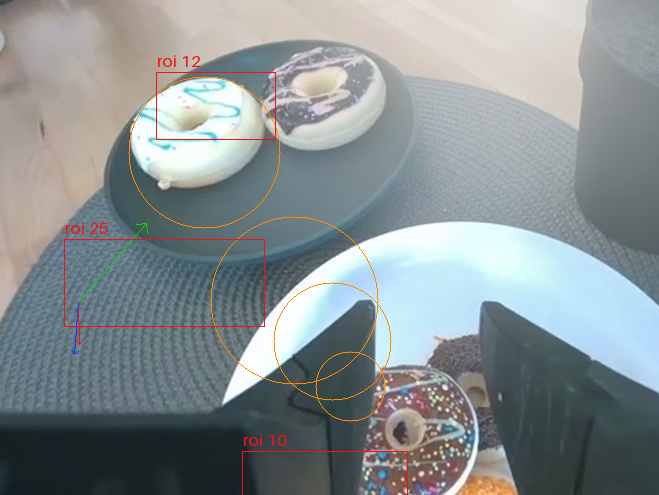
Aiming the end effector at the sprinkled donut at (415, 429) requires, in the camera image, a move down.
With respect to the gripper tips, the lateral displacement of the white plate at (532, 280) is 6 centimetres to the right.
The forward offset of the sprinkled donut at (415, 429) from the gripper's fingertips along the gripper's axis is 3 centimetres.
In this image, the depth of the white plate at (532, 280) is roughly 22 centimetres.
